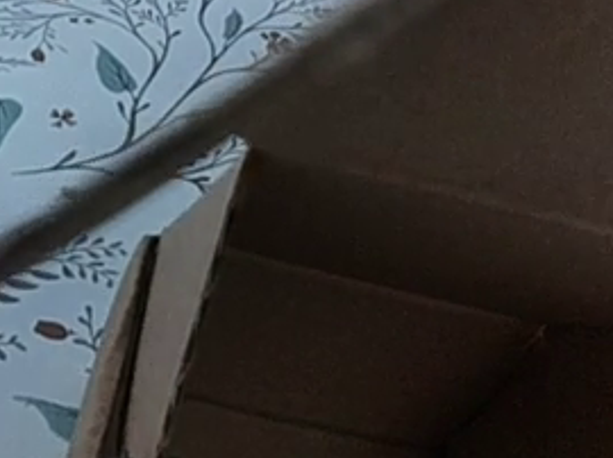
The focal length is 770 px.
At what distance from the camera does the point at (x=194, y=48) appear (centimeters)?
33.0 cm
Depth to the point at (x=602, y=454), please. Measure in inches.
6.3 in
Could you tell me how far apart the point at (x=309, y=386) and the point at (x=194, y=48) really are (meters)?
0.183 m
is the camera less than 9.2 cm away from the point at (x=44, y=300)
No
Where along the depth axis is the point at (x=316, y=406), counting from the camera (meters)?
0.209 m
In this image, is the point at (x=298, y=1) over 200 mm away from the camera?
Yes
